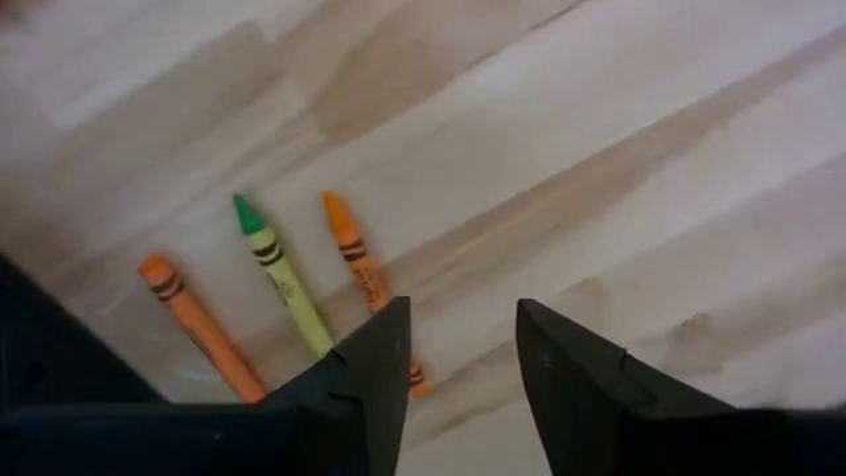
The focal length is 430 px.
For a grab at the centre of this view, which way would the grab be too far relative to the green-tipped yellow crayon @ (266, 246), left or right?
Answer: Right.
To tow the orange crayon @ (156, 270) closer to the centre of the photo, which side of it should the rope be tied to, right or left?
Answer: Right.
